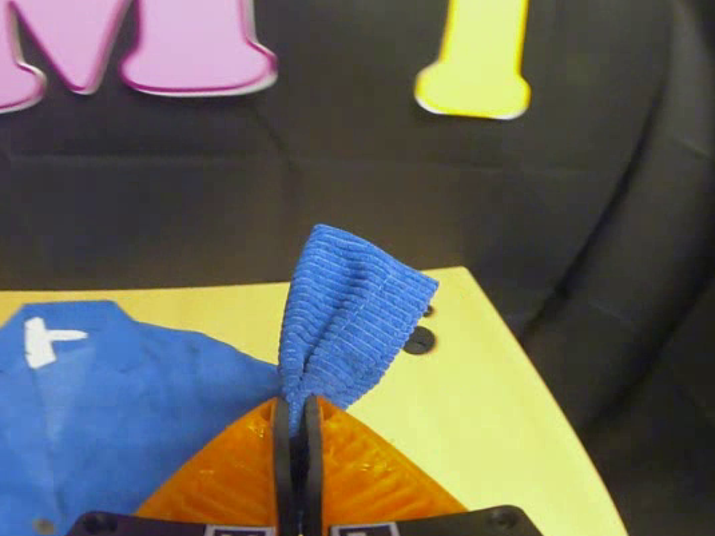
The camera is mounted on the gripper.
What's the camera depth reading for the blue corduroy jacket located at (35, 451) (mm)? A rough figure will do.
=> Around 333 mm.
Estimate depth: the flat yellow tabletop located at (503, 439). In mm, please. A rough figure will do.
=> Around 454 mm.
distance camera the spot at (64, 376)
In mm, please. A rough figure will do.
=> Around 435 mm.
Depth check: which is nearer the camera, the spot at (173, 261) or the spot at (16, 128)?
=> The spot at (16, 128).
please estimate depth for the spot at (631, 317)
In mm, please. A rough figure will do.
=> Around 693 mm.
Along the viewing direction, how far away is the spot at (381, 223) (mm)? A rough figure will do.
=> Around 611 mm.
